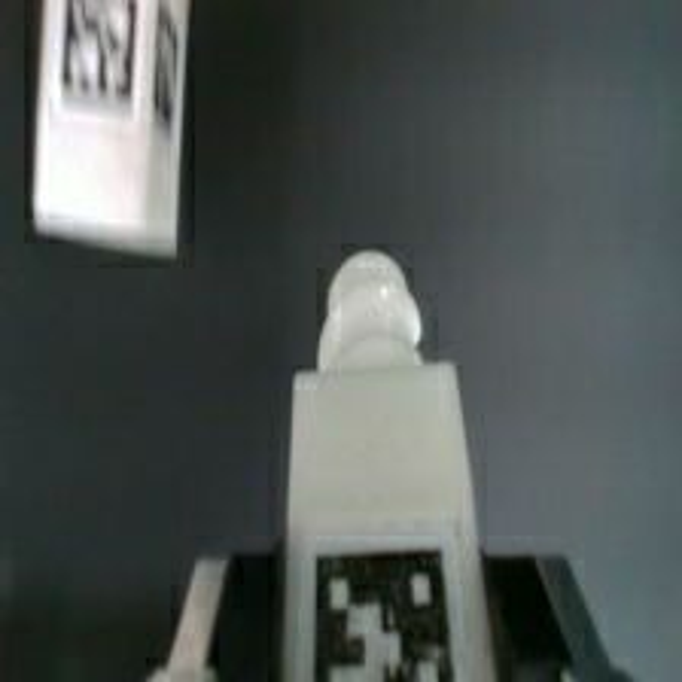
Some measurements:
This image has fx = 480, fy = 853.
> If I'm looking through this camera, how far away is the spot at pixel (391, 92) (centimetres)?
Roughly 16.8 centimetres.
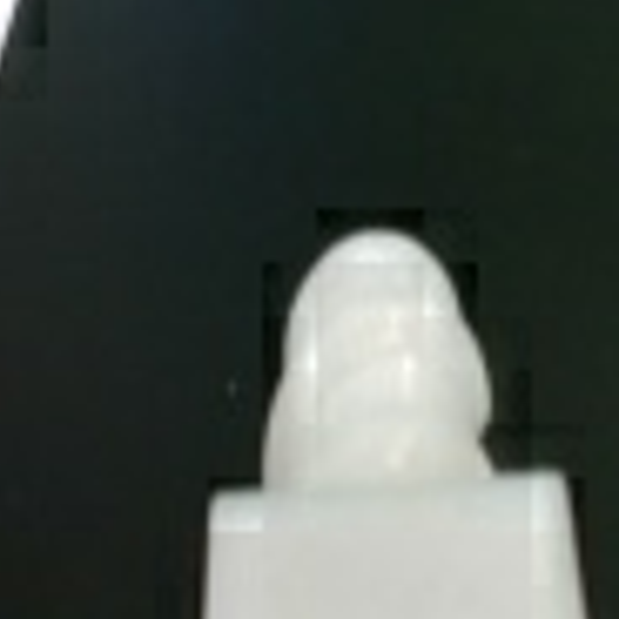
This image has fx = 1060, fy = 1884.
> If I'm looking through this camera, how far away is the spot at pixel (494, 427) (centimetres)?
Roughly 13.6 centimetres.
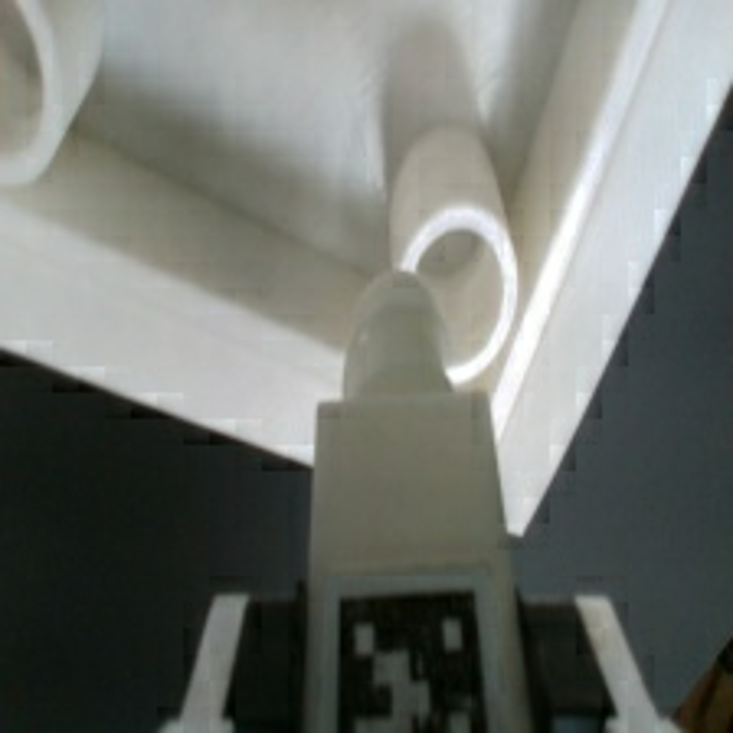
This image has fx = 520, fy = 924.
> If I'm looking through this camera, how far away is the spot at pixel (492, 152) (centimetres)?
Roughly 14.8 centimetres.
